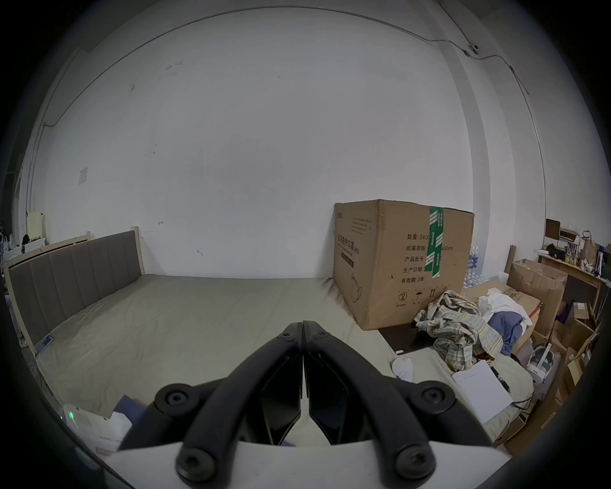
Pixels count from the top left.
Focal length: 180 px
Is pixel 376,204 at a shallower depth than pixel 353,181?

Yep.

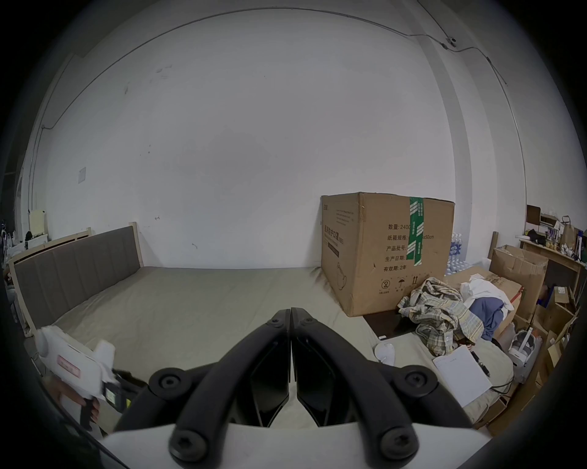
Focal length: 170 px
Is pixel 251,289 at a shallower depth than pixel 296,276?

Yep.

